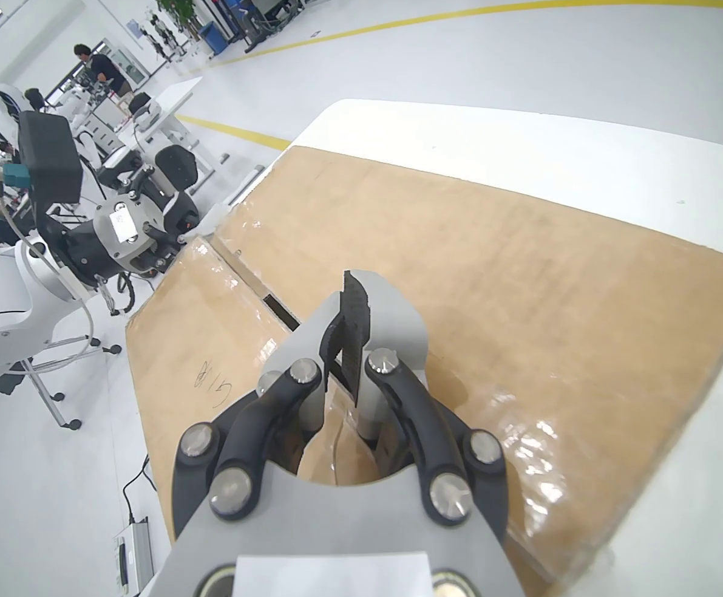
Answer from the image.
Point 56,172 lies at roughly 18 centimeters from the camera.
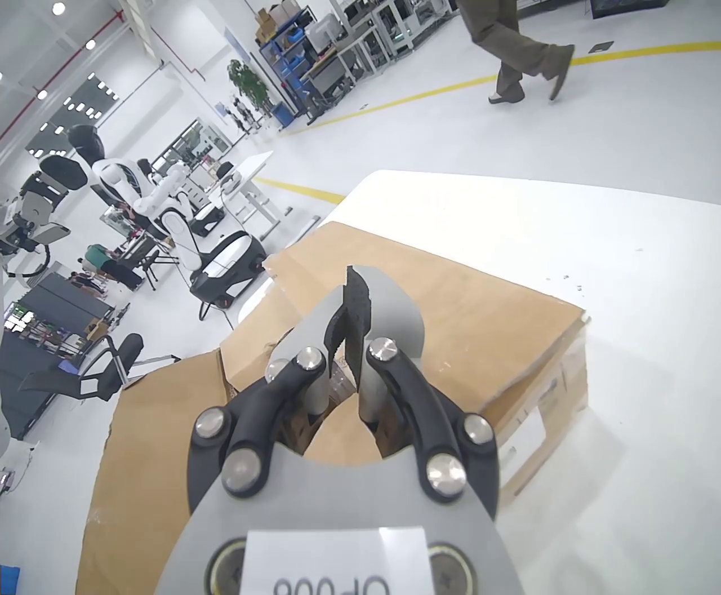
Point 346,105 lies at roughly 415 centimeters from the camera.
